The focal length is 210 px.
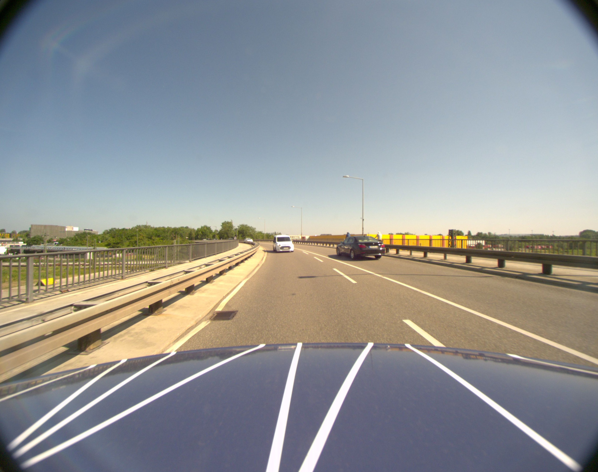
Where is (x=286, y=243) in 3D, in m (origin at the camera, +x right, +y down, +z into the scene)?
(-1.39, 0.49, 21.04)

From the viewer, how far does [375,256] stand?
34.2ft

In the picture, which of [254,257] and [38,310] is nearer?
[38,310]

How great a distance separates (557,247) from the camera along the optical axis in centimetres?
801

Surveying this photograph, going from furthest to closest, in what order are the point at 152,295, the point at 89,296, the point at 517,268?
the point at 517,268, the point at 89,296, the point at 152,295

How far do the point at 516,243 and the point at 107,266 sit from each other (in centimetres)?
1584

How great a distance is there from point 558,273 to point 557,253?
1.76 m

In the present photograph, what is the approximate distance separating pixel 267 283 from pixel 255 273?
231 cm

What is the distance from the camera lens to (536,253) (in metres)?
8.88

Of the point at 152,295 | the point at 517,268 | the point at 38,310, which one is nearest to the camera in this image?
the point at 152,295

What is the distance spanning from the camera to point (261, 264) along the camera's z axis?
13283mm

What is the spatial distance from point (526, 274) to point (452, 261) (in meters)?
3.59

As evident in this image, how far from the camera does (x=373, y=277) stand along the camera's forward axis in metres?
8.02

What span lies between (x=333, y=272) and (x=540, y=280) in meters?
6.54

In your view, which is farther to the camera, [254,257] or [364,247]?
[254,257]

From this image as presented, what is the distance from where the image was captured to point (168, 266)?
9.19 meters

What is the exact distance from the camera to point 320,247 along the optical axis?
29233 millimetres

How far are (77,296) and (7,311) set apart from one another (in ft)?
4.45

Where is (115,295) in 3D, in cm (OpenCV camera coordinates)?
(-477, 148, 543)

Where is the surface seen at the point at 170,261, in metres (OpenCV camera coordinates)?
(-5.75, 1.02, 9.32)

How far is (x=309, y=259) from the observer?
15101mm

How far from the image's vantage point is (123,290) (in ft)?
19.7

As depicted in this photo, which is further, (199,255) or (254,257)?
(254,257)
